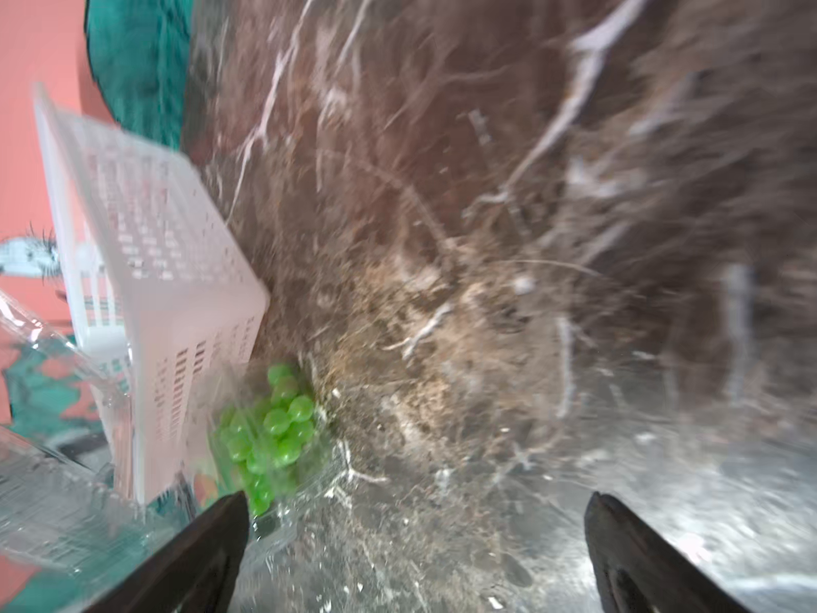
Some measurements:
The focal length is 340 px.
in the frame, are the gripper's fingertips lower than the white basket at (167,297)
yes
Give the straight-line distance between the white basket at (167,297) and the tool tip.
214 mm
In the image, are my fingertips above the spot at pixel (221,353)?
no
